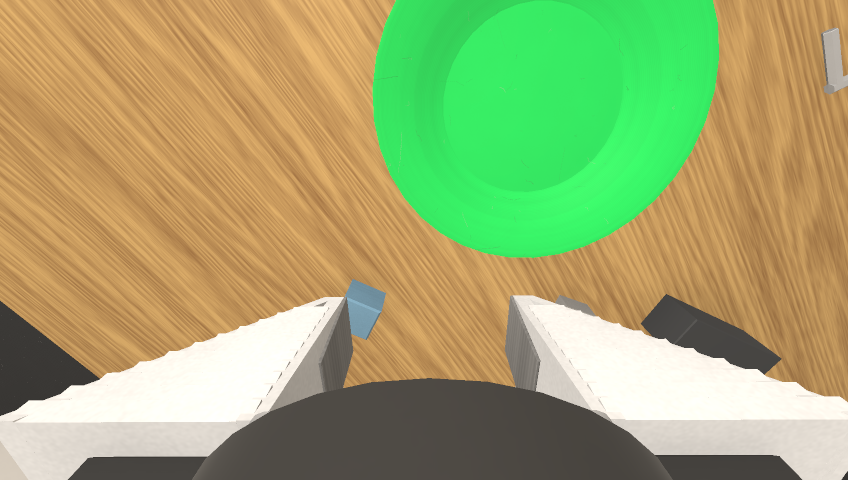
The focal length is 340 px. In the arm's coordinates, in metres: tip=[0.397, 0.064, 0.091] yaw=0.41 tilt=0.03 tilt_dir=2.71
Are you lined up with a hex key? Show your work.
Hex key: at (833, 61)
Going straight down, the gripper lands at: (431, 186)
Offset right in the picture ≈ 0.246 m
Offset up in the picture ≈ 0.075 m
Picture right, in the arm's axes = (cos(yaw), sin(yaw)) = (cos(0.41), sin(0.41)) = (0.917, 0.399)
Picture up, in the arm's axes = (-sin(yaw), cos(yaw)) = (-0.399, 0.917)
Move = offset right × picture right + offset up × picture up = 0.246 × (0.917, 0.399) + 0.075 × (-0.399, 0.917) = (0.196, 0.167) m
Target = tip + move = (0.397, 0.064) + (0.196, 0.167) = (0.593, 0.231) m
Distance to move = √(0.196² + 0.167²) = 0.257 m
Lined up (within 0.02 m)? 0.257 ≥ 0.02, so no
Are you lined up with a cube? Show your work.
Cube: at (363, 308)
Going straight down, the gripper lands at: (431, 186)
Offset right in the picture ≈ -0.051 m
Offset up in the picture ≈ -0.089 m
Picture right, in the arm's axes = (cos(yaw), sin(yaw)) = (cos(0.41), sin(0.41)) = (0.917, 0.399)
Picture up, in the arm's axes = (-sin(yaw), cos(yaw)) = (-0.399, 0.917)
Move = offset right × picture right + offset up × picture up = -0.051 × (0.917, 0.399) + (-0.089) × (-0.399, 0.917) = (-0.011, -0.102) m
Target = tip + move = (0.397, 0.064) + (-0.011, -0.102) = (0.386, -0.038) m
Distance to move = √((-0.011)² + (-0.102)²) = 0.103 m
Lined up (within 0.02 m)? 0.103 ≥ 0.02, so no
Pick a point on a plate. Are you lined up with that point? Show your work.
Plate: at (540, 113)
Going straight down, the gripper lands at: (431, 186)
Offset right in the picture ≈ 0.071 m
Offset up in the picture ≈ 0.046 m
Picture right, in the arm's axes = (cos(yaw), sin(yaw)) = (cos(0.41), sin(0.41)) = (0.917, 0.399)
Picture up, in the arm's axes = (-sin(yaw), cos(yaw)) = (-0.399, 0.917)
Move = offset right × picture right + offset up × picture up = 0.071 × (0.917, 0.399) + 0.046 × (-0.399, 0.917) = (0.047, 0.071) m
Target = tip + move = (0.397, 0.064) + (0.047, 0.071) = (0.444, 0.135) m
Distance to move = √(0.047² + 0.071²) = 0.085 m
Lined up (within 0.02 m)? 0.085 ≥ 0.02, so no
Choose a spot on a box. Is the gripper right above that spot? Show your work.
Box: at (707, 335)
Going straight down, the gripper lands at: (431, 186)
Offset right in the picture ≈ 0.202 m
Offset up in the picture ≈ -0.106 m
Picture right, in the arm's axes = (cos(yaw), sin(yaw)) = (cos(0.41), sin(0.41)) = (0.917, 0.399)
Picture up, in the arm's axes = (-sin(yaw), cos(yaw)) = (-0.399, 0.917)
Move = offset right × picture right + offset up × picture up = 0.202 × (0.917, 0.399) + (-0.106) × (-0.399, 0.917) = (0.228, -0.017) m
Target = tip + move = (0.397, 0.064) + (0.228, -0.017) = (0.625, 0.047) m
Distance to move = √(0.228² + (-0.017)²) = 0.229 m
Lined up (within 0.02 m)? 0.229 ≥ 0.02, so no
